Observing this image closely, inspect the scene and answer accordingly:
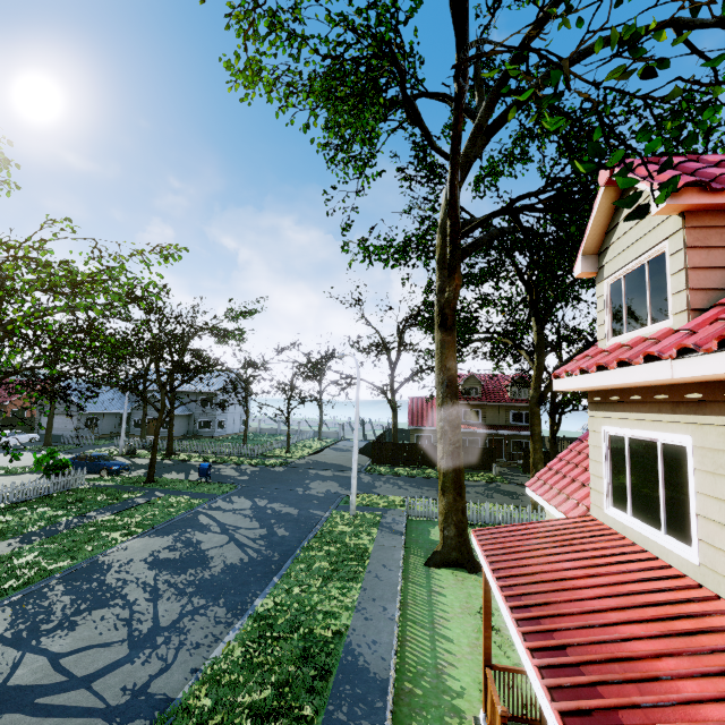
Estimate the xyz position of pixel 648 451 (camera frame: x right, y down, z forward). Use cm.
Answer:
(390, 121, 495)

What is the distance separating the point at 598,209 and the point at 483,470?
31.1 metres

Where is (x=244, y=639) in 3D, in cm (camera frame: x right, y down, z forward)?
(-289, 675, 884)

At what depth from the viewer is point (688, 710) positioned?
254cm

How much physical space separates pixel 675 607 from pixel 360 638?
7627 mm

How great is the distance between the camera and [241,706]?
22.7ft

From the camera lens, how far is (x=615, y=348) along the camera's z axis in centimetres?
550

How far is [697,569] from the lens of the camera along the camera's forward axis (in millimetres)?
3988

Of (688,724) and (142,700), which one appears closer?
(688,724)

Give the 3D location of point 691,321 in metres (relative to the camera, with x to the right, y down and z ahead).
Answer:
(3.65, -0.46, 4.02)

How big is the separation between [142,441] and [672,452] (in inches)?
1823

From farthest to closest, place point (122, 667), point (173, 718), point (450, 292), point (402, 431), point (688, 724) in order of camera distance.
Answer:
point (402, 431) → point (450, 292) → point (122, 667) → point (173, 718) → point (688, 724)

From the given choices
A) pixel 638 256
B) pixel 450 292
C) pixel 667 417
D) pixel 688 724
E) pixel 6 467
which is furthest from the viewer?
pixel 6 467

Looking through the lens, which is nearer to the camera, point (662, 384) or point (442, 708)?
point (662, 384)

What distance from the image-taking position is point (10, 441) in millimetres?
36875

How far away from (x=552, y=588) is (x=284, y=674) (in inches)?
253

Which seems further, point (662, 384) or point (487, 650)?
point (487, 650)

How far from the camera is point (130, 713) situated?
6773 millimetres

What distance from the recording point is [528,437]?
1494 inches

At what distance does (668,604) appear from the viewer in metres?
3.68

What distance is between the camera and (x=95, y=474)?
26219 mm

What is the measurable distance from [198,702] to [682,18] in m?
29.2

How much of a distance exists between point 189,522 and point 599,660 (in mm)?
17882
